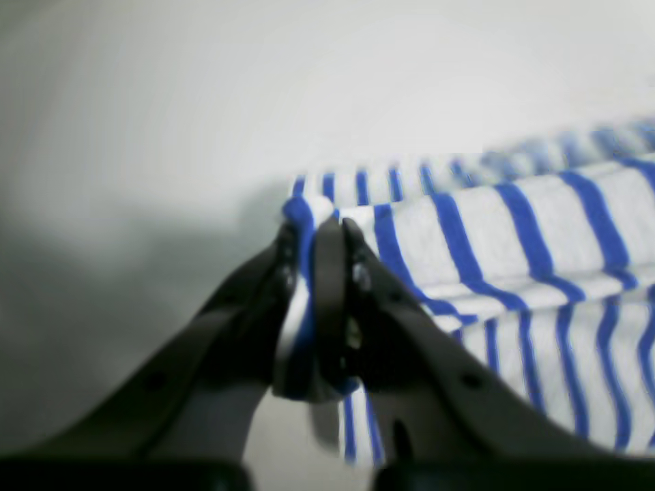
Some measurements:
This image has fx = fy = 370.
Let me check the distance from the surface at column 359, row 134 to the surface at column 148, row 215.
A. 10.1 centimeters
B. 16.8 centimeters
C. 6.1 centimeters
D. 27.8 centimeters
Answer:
B.
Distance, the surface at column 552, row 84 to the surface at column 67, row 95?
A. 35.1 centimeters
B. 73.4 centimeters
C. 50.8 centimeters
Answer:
A.
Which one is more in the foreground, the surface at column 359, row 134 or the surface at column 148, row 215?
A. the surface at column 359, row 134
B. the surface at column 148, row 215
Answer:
A.
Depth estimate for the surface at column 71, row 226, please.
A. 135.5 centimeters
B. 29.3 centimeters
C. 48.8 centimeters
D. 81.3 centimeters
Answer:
B.
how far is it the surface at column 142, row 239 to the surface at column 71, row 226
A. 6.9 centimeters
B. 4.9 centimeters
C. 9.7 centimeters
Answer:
A.
